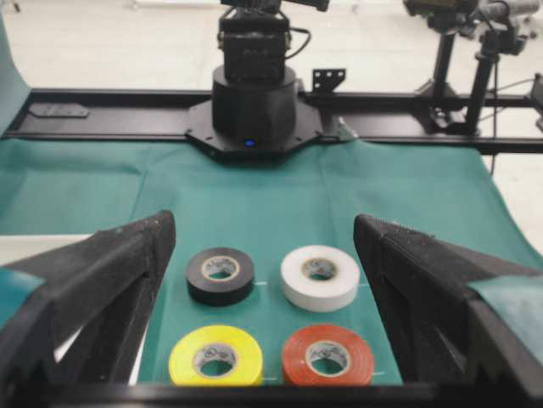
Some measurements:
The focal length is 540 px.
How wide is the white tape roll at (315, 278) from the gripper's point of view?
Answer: approximately 7.4 cm
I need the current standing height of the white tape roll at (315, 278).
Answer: approximately 2.4 cm
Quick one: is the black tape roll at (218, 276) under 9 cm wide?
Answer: yes
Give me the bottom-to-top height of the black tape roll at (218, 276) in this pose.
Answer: approximately 2.3 cm
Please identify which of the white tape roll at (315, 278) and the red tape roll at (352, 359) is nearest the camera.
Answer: the red tape roll
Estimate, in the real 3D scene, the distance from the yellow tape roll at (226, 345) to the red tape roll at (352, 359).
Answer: approximately 10.3 cm
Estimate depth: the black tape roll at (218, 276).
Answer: approximately 54.6 cm
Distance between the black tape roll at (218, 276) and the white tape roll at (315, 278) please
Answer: approximately 9.8 cm
